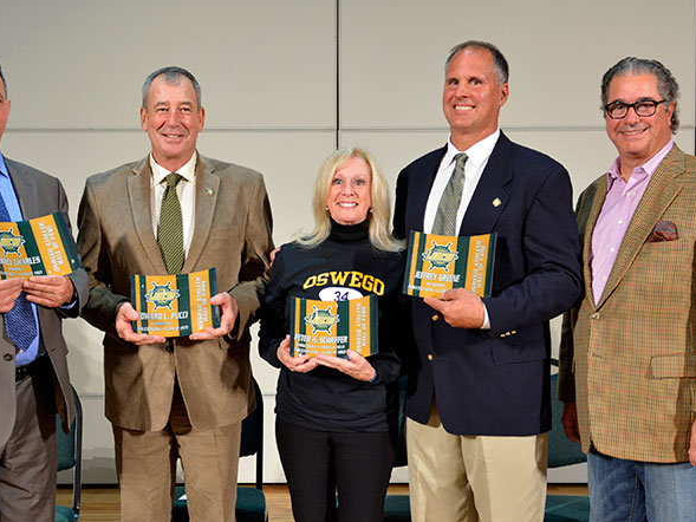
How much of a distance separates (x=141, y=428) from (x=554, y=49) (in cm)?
337

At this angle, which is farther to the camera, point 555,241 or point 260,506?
point 260,506

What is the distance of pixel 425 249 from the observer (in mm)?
2104

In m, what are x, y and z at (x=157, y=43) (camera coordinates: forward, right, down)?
(4.49, -1.10, -1.26)

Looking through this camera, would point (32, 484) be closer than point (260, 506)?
Yes

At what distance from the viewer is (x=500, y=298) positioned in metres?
2.16

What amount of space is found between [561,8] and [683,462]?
10.5 ft

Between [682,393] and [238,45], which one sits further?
[238,45]

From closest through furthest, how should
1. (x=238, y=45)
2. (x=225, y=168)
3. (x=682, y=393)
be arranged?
(x=682, y=393), (x=225, y=168), (x=238, y=45)

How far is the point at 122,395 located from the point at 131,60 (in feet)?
8.69

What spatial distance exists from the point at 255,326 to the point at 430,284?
265 cm

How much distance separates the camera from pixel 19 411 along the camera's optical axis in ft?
7.32

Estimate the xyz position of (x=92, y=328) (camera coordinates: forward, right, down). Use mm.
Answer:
(4482, -1489, 396)

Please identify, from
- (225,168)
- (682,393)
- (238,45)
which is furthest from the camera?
(238,45)

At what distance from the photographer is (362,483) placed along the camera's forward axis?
2.32 metres

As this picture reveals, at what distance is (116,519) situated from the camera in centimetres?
403

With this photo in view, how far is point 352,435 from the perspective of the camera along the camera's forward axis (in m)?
2.32

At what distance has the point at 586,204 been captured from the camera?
2.45 m

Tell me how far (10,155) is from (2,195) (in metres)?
2.47

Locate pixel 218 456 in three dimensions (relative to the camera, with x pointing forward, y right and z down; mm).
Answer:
(2465, -415, 625)

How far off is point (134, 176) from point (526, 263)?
126 centimetres

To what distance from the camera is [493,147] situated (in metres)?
2.35

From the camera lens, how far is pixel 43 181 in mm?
2417
